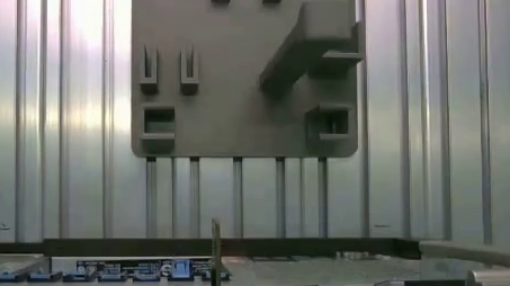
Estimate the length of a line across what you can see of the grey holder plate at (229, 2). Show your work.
Real size ≈ 20.0 cm
Edge pixels: (132, 37), (361, 37)
Size in the image = 361 - 132 = 229 px
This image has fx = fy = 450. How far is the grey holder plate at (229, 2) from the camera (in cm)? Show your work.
Depth = focal length × real size / size in the image = 450 × 20.0 / 229 = 39.3 cm
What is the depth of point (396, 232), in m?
0.414
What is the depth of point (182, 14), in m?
0.407
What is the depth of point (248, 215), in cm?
41.0
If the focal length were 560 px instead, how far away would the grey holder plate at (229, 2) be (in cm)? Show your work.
Depth = focal length × real size / size in the image = 560 × 20.0 / 229 = 48.9 cm
